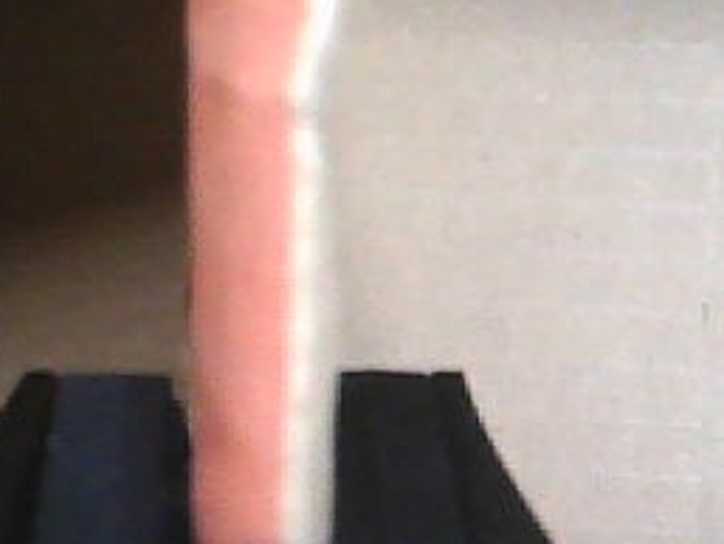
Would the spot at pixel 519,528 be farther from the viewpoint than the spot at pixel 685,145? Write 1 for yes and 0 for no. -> 0
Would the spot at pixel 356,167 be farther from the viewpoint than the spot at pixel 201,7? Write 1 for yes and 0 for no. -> 1
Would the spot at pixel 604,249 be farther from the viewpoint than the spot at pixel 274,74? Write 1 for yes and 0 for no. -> 1
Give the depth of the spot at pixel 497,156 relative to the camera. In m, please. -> ~0.254 metres
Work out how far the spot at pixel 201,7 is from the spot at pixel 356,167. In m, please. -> ~0.168 metres
